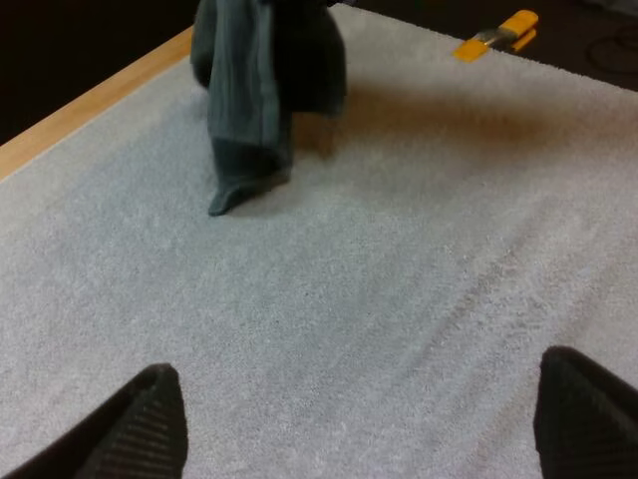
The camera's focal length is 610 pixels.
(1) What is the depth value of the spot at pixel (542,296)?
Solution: Looks like 44.8 centimetres.
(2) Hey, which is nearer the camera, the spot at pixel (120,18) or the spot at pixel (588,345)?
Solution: The spot at pixel (588,345), it seems.
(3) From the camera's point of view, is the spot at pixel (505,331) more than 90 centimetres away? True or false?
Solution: False
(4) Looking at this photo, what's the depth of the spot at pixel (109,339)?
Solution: The spot at pixel (109,339) sits about 45.6 centimetres away.
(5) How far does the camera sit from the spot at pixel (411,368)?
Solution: Around 41.9 centimetres.
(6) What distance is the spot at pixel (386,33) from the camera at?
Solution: The spot at pixel (386,33) sits about 69.8 centimetres away.
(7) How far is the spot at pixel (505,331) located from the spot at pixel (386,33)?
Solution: They're about 40.9 centimetres apart.
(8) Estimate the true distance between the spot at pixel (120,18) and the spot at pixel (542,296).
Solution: It's about 59.2 centimetres.
